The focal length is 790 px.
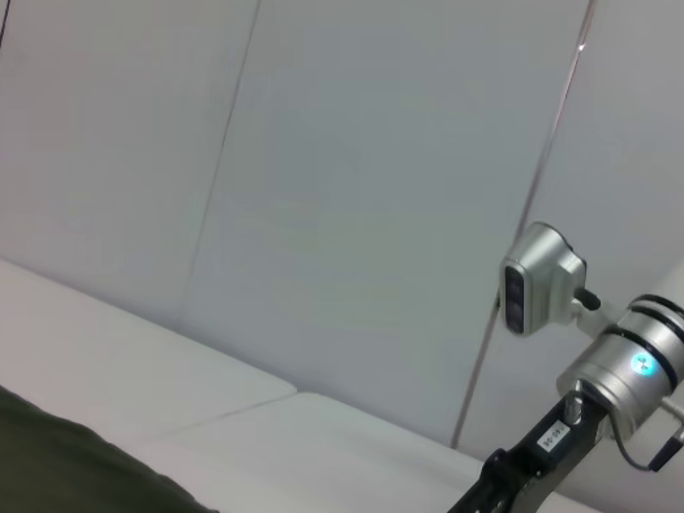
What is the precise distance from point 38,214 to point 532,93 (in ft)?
2.10

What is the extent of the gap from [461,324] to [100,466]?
15.95 inches

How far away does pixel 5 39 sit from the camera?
3.408 feet

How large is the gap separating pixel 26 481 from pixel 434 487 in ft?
1.14

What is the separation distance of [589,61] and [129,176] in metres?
0.54

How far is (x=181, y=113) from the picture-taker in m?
0.94

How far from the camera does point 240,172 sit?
916mm

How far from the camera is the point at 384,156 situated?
2.786ft

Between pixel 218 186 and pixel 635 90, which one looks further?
pixel 218 186

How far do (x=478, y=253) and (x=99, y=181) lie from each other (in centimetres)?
48.7

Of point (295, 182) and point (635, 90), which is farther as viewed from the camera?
point (295, 182)

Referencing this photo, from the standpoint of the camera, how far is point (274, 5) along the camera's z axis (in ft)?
2.93

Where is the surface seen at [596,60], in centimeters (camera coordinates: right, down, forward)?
(24.0, -18.6, 76.9)

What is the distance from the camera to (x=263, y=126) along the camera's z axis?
90.3cm

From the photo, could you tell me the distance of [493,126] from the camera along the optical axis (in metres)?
0.81

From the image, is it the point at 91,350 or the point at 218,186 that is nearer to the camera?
the point at 91,350

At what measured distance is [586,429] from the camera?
1.723 feet

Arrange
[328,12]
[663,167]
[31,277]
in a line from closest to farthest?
[663,167] → [328,12] → [31,277]

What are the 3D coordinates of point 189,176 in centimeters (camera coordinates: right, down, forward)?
(-18.2, -9.6, 94.2)

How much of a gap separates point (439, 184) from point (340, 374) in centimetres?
23.5

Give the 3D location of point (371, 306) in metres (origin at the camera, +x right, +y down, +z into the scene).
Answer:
(0.032, 0.054, 0.860)

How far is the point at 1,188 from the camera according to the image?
105.1cm

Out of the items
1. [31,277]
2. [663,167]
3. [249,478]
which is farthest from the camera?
[31,277]
